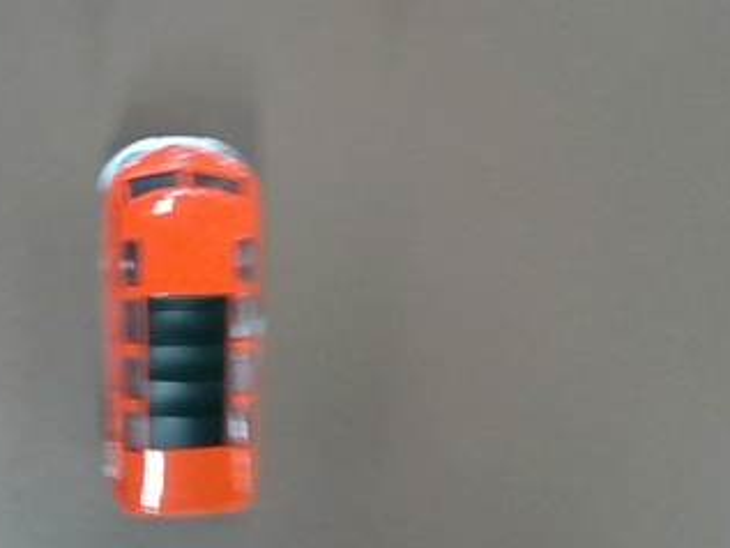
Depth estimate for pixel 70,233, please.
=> approx. 30.1 centimeters
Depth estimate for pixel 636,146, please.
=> approx. 35.8 centimeters
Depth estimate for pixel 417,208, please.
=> approx. 33.7 centimeters
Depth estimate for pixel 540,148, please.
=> approx. 34.6 centimeters
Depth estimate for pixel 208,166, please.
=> approx. 27.8 centimeters
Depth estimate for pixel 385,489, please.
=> approx. 36.0 centimeters
